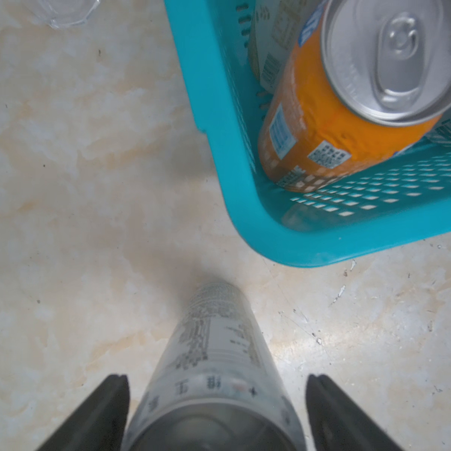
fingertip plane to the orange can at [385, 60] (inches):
1.4
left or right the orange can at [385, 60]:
right
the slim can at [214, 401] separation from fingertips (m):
0.030
